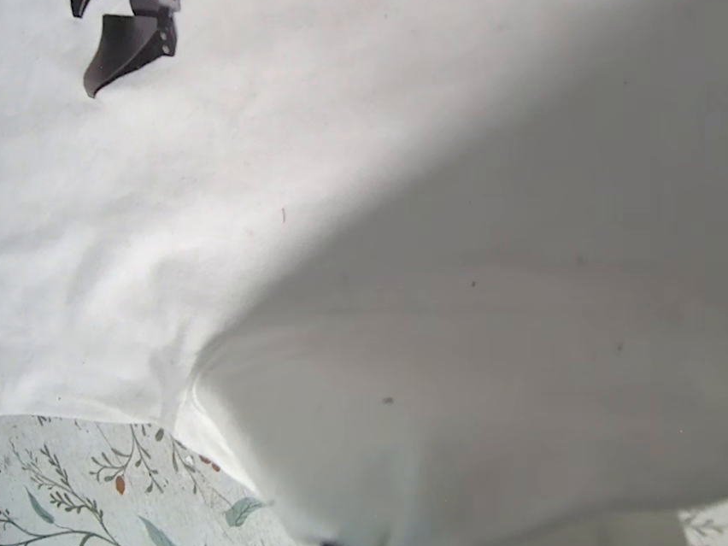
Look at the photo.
I want to know how far the spot at [397, 65] is from the camera. Use centimeters.
17 centimetres.
Measure the spot at [87, 179] to the spot at [426, 42], straight line. Use centimeters.
17 centimetres.
Work out how far the spot at [426, 42] is from the camera's viewpoint. Use centimeters.
16 centimetres.
What's the distance from my viewpoint to the spot at [87, 179]? Use centimeters.
26 centimetres.
what is distance between the spot at [397, 65] and the spot at [726, 33]
Use centimeters.
9 centimetres.
